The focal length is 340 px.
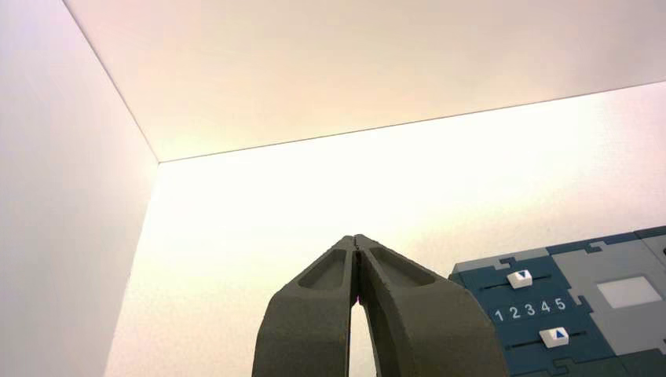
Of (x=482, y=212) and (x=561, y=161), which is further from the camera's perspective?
(x=561, y=161)

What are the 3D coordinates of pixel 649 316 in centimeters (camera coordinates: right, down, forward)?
(28.8, 11.4, 30.7)

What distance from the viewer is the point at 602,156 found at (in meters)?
0.553

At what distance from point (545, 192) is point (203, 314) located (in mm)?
521

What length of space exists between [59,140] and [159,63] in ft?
0.587

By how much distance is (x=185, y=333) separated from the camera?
0.418 m

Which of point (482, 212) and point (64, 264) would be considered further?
point (482, 212)

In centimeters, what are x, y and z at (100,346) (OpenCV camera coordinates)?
(-28.0, 18.8, 40.6)

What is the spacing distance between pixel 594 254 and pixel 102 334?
569 millimetres

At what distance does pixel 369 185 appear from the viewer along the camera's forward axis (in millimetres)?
551

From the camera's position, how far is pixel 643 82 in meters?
0.664

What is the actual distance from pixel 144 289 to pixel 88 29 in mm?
361

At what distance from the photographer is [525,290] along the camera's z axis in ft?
1.084

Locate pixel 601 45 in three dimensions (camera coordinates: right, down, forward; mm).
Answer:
(471, -255, 590)

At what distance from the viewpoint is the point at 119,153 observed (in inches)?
19.94

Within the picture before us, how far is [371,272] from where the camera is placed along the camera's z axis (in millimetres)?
104

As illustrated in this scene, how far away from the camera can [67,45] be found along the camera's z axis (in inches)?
16.81

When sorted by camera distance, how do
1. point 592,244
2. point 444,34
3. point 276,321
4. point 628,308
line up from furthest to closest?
point 444,34, point 592,244, point 628,308, point 276,321

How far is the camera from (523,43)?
22.19 inches

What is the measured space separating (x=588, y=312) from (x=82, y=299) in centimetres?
53.8

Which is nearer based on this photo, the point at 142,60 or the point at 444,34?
the point at 142,60

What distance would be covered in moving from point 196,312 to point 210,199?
19.2 centimetres

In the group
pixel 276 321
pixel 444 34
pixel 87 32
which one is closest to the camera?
pixel 276 321
